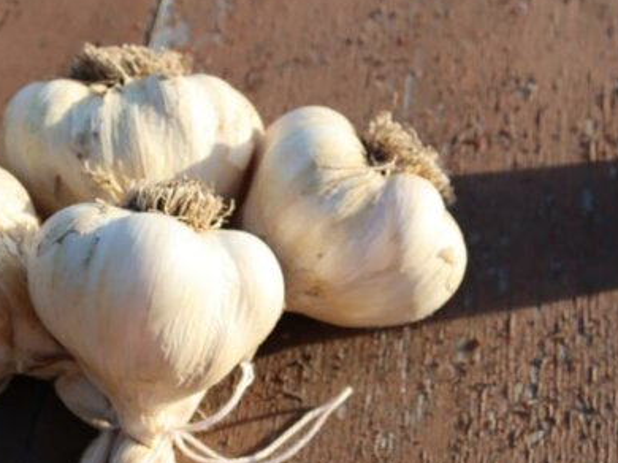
Let me know the length of the garlic root at column 129, row 127. (Unit: cm) A rough figure will do. Answer in JSON. -> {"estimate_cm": 6}
